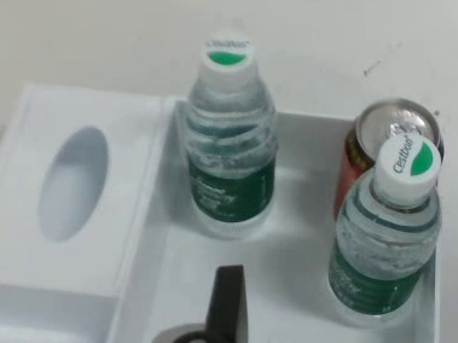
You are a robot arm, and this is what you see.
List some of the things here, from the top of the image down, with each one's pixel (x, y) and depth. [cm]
- red soda can: [382, 120], 46.7 cm
- clear plastic water bottle: [231, 141], 43.6 cm
- clear plastic water bottle: [389, 220], 38.7 cm

